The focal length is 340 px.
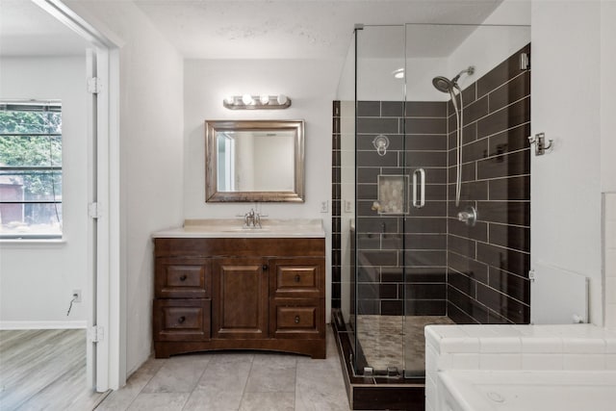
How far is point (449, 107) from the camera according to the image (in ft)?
6.32

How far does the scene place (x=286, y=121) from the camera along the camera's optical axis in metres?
3.00

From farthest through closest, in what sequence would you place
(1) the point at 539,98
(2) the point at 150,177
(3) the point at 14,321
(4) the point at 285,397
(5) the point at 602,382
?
(3) the point at 14,321 → (2) the point at 150,177 → (4) the point at 285,397 → (1) the point at 539,98 → (5) the point at 602,382

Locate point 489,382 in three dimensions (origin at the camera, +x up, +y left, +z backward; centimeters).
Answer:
(-54, -56, -104)

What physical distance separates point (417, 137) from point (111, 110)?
70.2 inches

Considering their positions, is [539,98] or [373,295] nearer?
[539,98]

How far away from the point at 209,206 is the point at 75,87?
155cm

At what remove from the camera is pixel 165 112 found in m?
2.65

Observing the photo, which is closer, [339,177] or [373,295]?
[373,295]

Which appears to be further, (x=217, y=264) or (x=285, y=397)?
(x=217, y=264)

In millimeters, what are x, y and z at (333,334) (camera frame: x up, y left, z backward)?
(-1074, -212, -2820)

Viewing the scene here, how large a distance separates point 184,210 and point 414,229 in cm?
206

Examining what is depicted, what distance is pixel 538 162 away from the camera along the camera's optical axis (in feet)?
5.33

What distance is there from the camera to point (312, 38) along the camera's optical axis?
2.64m

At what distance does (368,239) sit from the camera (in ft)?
6.73

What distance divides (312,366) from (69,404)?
1.40 metres

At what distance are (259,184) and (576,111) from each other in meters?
2.26

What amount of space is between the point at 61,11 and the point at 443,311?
8.23ft

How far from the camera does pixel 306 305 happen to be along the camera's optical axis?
2410 mm

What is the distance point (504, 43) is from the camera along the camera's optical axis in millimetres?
1894

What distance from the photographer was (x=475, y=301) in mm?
1956

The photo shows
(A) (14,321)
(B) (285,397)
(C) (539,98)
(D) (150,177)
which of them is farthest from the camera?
(A) (14,321)

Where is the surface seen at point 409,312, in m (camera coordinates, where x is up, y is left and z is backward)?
(-0.61, -0.58, -1.94)
